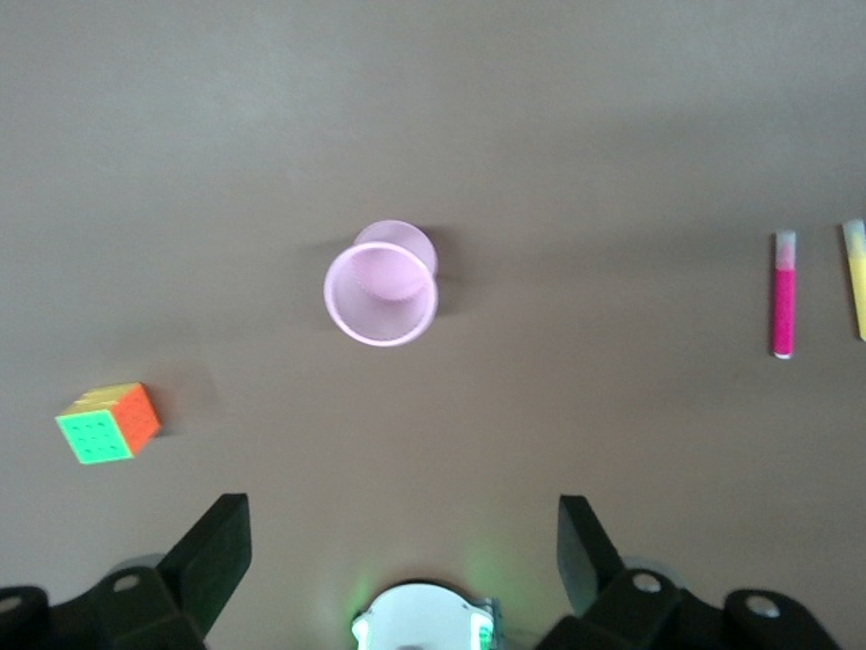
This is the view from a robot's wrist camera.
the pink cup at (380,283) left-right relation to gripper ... Left
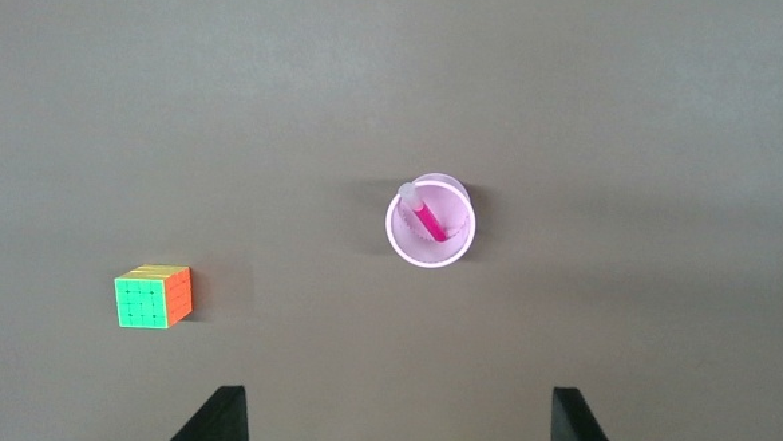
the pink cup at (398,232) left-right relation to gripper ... Left
